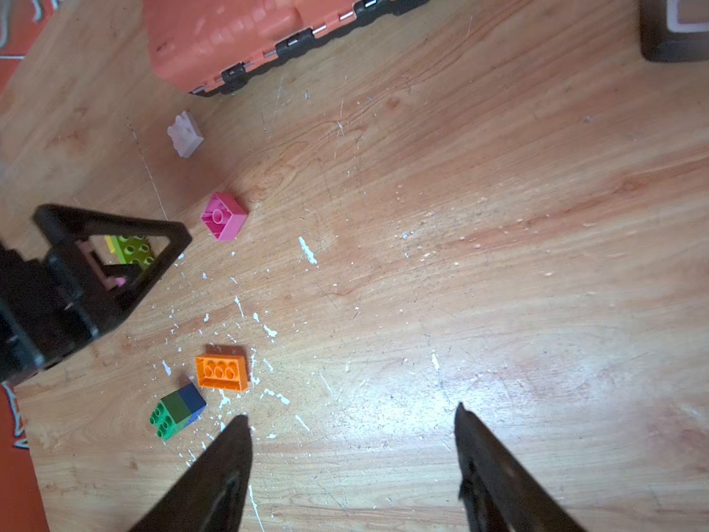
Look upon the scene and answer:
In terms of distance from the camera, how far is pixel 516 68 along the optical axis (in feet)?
0.635

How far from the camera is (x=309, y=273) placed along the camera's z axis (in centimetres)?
27.6

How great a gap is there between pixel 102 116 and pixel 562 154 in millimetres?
514

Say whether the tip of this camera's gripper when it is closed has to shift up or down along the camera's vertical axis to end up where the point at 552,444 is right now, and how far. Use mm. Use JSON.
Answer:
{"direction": "down", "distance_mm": 67}

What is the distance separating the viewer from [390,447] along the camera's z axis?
10.25 inches

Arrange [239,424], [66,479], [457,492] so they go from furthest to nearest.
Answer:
[66,479] → [457,492] → [239,424]

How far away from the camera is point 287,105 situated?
268mm

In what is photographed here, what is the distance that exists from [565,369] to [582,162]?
0.413 feet

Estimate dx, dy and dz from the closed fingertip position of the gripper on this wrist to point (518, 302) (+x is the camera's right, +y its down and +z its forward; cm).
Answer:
(11.3, -2.5, 11.1)

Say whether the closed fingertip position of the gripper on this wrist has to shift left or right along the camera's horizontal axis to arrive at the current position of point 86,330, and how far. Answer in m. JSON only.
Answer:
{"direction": "left", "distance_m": 0.165}

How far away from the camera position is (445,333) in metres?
0.231

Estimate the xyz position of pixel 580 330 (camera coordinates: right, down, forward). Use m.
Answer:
(0.147, 0.039, 0.195)

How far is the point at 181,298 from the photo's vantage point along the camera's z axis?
0.355m

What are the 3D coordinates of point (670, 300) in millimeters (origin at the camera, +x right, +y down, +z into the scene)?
(185, 19, 175)

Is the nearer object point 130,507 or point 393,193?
point 393,193

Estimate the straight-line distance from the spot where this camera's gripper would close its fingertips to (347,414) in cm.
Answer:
19.5

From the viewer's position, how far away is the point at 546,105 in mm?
189

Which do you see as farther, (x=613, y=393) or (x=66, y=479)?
(x=66, y=479)

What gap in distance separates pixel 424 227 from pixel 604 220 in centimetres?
11.0

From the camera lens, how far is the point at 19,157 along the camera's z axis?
0.484 metres

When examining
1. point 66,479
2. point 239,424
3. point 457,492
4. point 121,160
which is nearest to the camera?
point 239,424

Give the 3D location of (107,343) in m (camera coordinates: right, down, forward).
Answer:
(-0.357, 0.104, 0.429)

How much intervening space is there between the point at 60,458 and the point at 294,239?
622 mm

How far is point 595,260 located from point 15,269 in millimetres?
338

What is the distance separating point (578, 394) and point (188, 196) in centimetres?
39.2

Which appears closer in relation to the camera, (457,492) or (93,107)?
(457,492)

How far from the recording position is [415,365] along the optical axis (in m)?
0.243
